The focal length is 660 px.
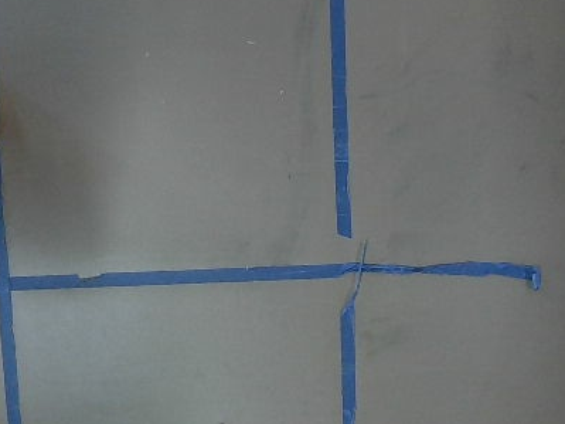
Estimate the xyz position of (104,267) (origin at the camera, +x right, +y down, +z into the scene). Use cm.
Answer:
(-12.6, 3.9, 46.0)

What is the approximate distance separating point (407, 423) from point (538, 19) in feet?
0.96

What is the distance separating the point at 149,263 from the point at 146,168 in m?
0.07

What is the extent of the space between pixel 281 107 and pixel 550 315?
0.778ft

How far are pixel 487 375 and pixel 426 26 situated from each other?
0.805ft

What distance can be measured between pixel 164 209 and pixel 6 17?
16.8 cm

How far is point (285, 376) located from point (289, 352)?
0.02m

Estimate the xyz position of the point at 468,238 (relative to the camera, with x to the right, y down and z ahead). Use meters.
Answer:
(0.128, 0.019, 0.458)

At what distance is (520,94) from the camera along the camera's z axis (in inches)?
17.72

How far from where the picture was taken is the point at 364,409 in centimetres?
46.9

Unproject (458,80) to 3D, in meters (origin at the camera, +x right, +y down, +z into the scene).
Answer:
(0.118, -0.089, 0.449)

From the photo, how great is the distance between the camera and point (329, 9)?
445mm

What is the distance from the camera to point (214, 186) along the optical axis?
1.494 ft

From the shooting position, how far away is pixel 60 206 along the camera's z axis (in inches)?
17.97

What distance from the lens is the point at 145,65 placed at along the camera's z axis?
448 mm

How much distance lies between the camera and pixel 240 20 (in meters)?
0.45

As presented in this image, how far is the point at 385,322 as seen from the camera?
463 mm

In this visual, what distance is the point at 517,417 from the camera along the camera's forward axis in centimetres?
46.9
